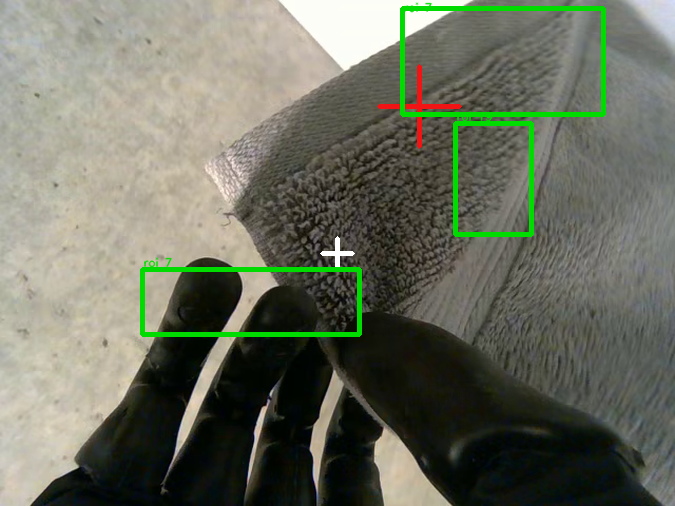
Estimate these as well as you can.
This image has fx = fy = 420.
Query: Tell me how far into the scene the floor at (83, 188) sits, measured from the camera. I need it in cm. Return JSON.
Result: {"answer_cm": 61}
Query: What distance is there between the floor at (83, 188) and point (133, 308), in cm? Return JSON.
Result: {"answer_cm": 19}
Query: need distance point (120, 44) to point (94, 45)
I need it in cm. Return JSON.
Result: {"answer_cm": 4}
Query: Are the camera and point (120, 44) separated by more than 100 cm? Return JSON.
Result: {"answer": false}
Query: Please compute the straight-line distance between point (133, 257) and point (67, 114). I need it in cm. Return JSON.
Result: {"answer_cm": 23}
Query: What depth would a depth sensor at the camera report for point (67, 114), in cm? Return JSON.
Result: {"answer_cm": 60}
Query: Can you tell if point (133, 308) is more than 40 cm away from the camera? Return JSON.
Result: {"answer": true}
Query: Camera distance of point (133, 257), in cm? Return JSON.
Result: {"answer_cm": 62}
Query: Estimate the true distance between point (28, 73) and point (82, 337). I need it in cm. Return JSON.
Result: {"answer_cm": 39}
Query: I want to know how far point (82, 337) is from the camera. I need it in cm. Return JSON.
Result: {"answer_cm": 59}
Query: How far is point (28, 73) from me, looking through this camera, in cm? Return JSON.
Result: {"answer_cm": 59}
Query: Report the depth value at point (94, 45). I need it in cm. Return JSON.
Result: {"answer_cm": 62}
